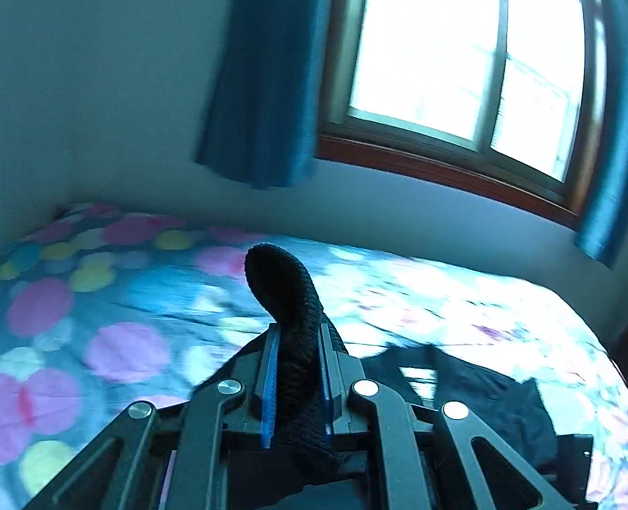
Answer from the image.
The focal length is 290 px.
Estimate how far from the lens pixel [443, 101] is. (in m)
0.838
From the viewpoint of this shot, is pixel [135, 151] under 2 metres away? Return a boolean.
True
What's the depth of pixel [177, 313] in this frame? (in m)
0.470
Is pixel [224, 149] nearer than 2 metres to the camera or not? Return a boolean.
True
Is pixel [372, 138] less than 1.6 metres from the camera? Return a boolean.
True
